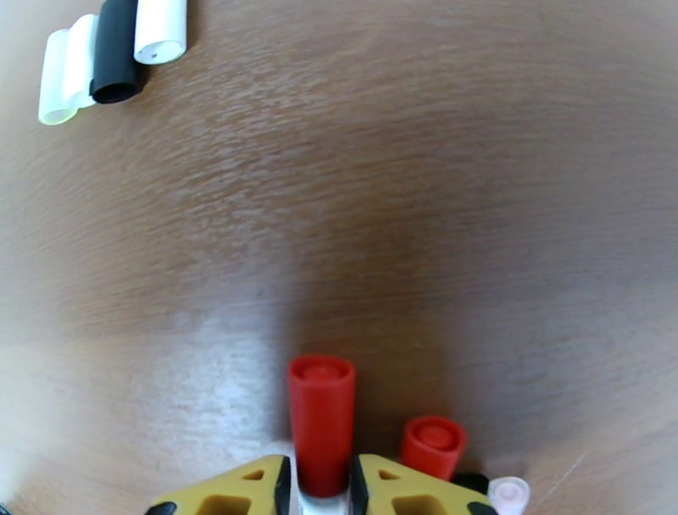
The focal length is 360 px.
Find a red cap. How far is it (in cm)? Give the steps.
Pixel: (321, 381)
Edges: (291, 426), (352, 426)
Size in pixels = 352 - 291 = 61 px
Real size: about 1.5 cm
Depth = focal length * real size / size in pixels = 360 * 1.5 / 61 = 8.9 cm
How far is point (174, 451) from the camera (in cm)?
11.1
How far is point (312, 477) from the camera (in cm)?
8.6
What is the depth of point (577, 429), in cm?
8.9
